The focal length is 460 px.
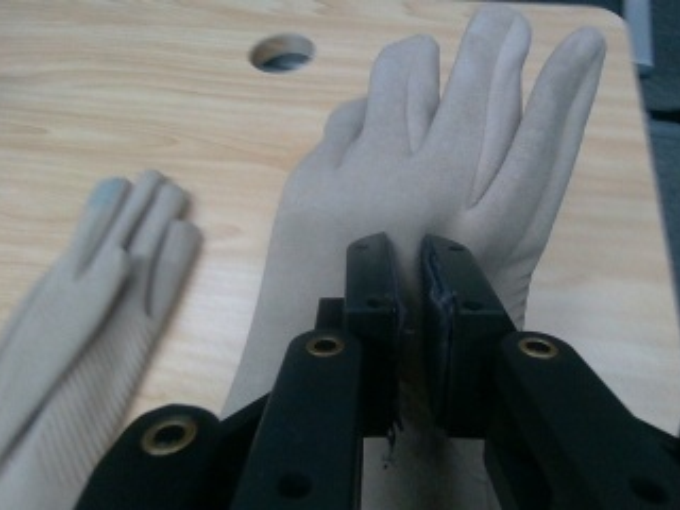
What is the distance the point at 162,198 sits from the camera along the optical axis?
0.267 meters

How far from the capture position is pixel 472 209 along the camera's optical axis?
104mm

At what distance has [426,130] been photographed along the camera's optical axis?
0.396 feet

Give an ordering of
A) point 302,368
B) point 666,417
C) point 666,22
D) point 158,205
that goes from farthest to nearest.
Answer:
point 666,22, point 158,205, point 666,417, point 302,368

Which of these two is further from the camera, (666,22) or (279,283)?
(666,22)

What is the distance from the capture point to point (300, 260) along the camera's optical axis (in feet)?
0.350

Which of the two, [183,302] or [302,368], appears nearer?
[302,368]

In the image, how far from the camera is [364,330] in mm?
74

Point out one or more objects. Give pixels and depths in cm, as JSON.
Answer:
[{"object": "spread beige fabric glove", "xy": [419, 160], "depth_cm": 11.1}]

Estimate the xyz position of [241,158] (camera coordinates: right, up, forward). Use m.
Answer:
(-0.062, 0.061, 0.292)

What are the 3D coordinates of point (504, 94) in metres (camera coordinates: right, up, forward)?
(0.044, 0.043, 0.122)

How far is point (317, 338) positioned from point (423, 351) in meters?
0.029

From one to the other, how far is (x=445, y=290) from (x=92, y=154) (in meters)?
0.300

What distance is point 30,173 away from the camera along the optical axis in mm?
303

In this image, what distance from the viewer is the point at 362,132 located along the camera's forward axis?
0.126 meters

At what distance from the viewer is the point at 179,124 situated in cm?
31.6

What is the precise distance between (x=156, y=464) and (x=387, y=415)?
3.8 centimetres

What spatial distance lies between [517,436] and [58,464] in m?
0.206
